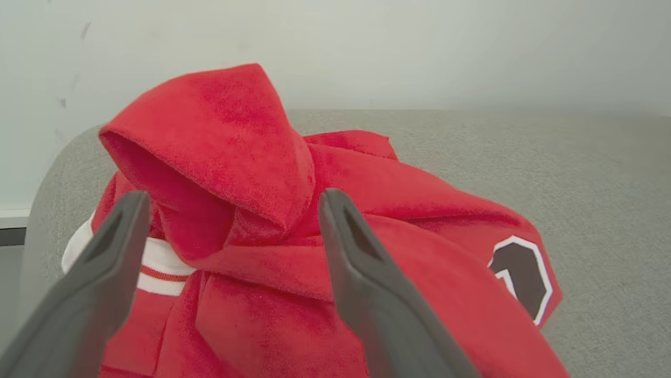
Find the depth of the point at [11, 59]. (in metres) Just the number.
0.400
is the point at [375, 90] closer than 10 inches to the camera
no
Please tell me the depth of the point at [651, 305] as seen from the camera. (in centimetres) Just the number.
30.7
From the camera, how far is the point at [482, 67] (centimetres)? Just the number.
61.8
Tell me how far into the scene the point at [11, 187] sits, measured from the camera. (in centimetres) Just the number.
50.4
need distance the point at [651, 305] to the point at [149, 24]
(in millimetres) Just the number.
483
